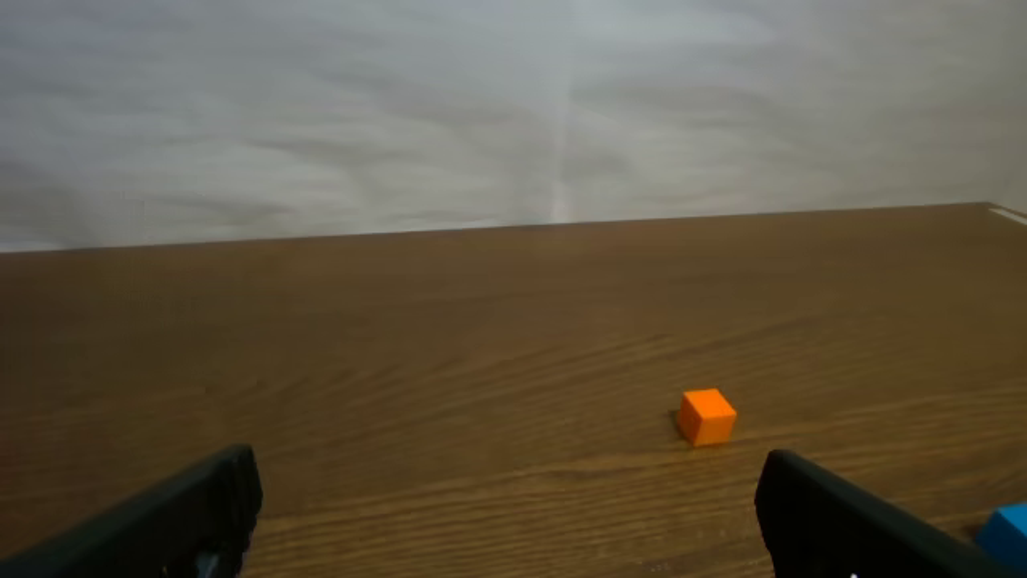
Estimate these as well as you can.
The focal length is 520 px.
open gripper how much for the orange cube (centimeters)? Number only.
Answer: 4
